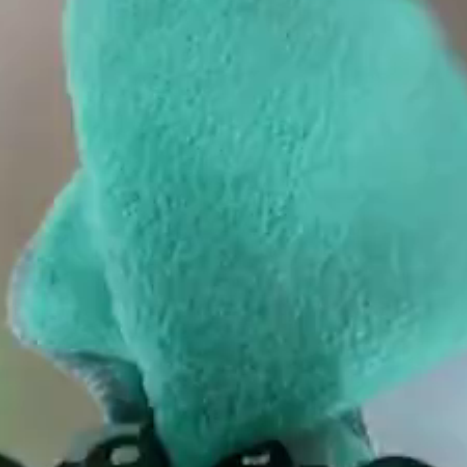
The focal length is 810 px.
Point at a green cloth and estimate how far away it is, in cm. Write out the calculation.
Position in the image: (279, 235)
Edge pixels: (67, 15), (430, 365)
Apparent size = √((430 − 67)² + (365 − 15)²) = 504 px
Actual size ≈ 8.9 cm
Distance = focal length × actual size ÷ apparent size = 810 × 8.9 ÷ 504 = 14.3 cm
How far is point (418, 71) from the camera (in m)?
0.15
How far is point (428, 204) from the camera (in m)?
0.14
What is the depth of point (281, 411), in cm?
12.3
